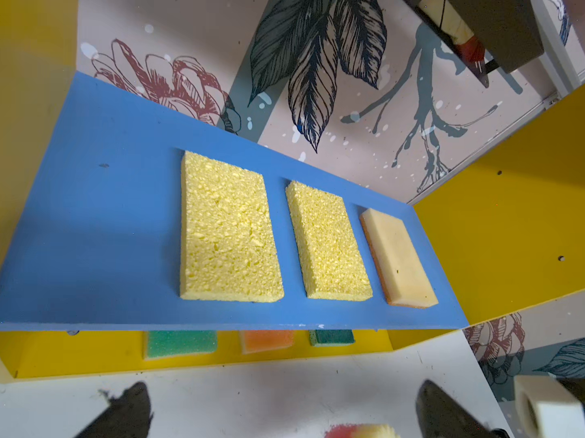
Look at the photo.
To get the green sponge near (166, 343) to the pale sponge near (231, 268), which way does it have to go in the frame: down or up?
A) down
B) up
=> B)
In the picture, would the blue board near (90, 267) be moved right or left to get to the pale sponge near (231, 268)?
A) left
B) right
=> B)
To get to the blue board near (90, 267), what vertical direction in the photo does the green sponge near (166, 343) need to move in?
A) up
B) down
=> A)
Sideways direction to move the gripper away from the green sponge near (166, 343)?
A) left
B) right
=> B)
is the blue board near (90, 267) farther from the camera than the green sponge near (166, 343) or closer? choose one please
A) farther
B) closer
=> B)
